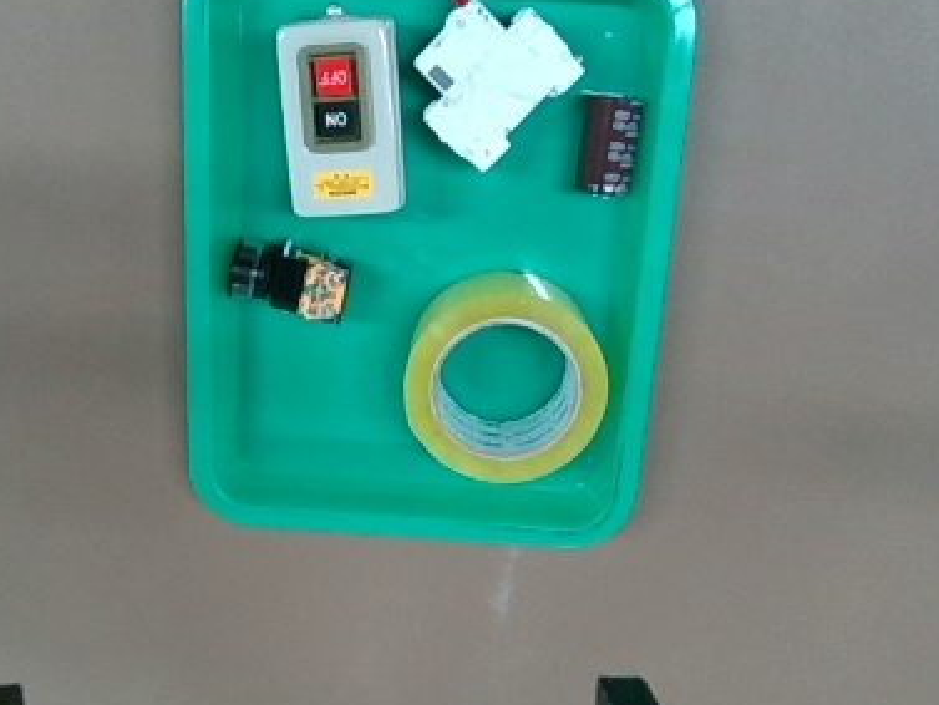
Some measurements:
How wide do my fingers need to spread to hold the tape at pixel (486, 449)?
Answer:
About 10.8 cm.
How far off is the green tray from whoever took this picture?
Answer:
About 59.7 cm.
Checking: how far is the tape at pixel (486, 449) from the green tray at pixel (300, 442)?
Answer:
About 12.0 cm.
